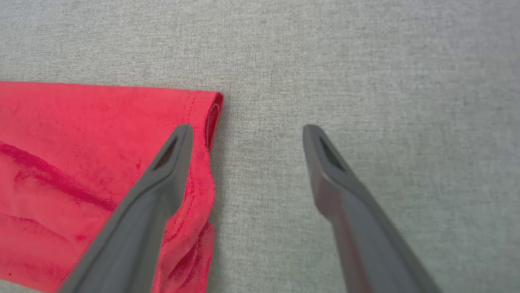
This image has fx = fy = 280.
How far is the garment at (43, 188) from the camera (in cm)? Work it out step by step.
Real span ~ 13.4 cm
Opposite edges: (35, 289), (52, 84)
Span in pixels = sqrt((52 - 35)**2 + (289 - 84)**2) = 206 px
Distance from the camera = focal length * real span / span in pixels = 280 * 13.4 / 206 = 18.2 cm
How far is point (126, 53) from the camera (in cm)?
19.0
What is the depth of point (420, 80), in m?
0.142
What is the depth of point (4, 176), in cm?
18.0
